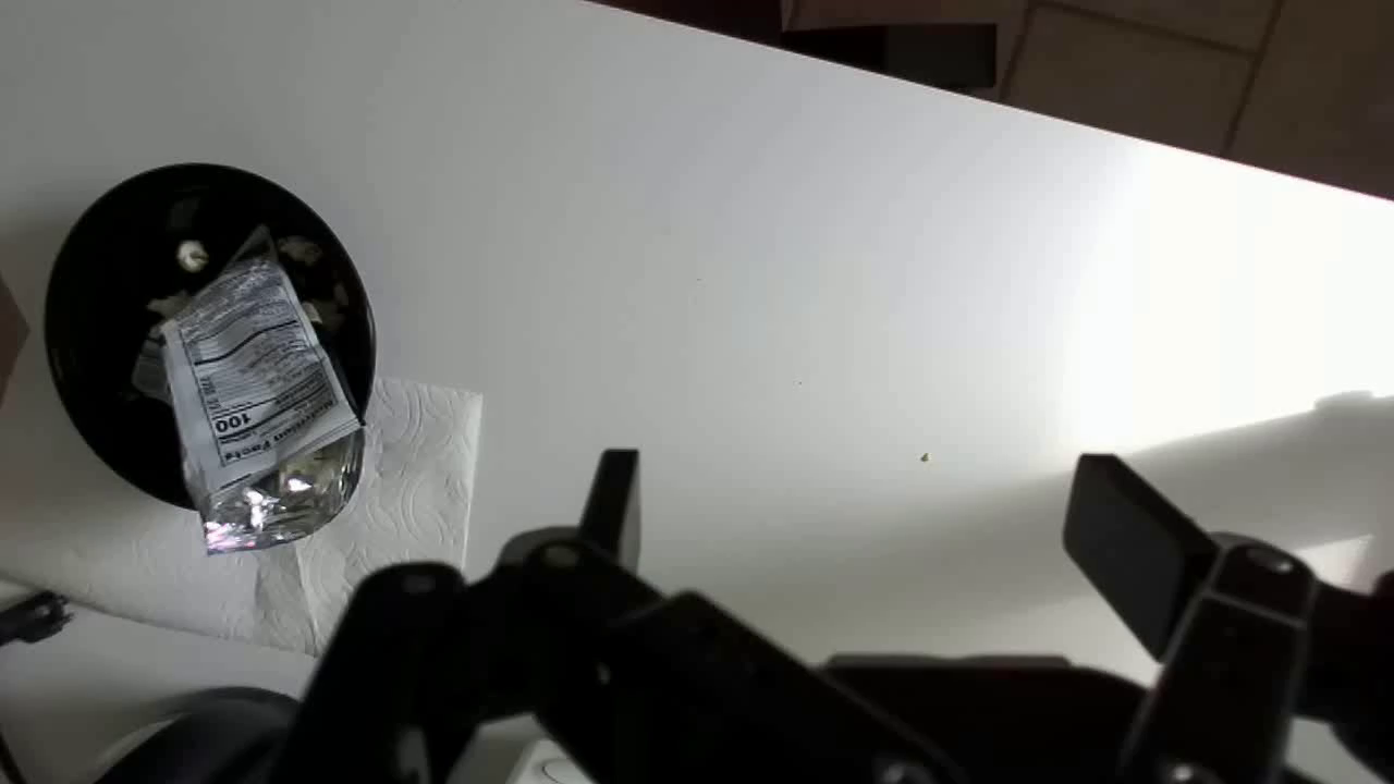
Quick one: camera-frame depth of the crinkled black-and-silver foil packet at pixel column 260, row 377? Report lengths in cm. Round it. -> It's about 42 centimeters away.
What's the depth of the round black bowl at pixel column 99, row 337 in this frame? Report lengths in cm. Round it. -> Its depth is about 45 centimeters.
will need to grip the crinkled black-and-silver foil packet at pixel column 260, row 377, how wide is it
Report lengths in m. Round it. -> Just about 0.08 meters.
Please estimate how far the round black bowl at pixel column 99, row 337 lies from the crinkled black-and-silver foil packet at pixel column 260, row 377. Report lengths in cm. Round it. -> Roughly 12 centimeters in a straight line.
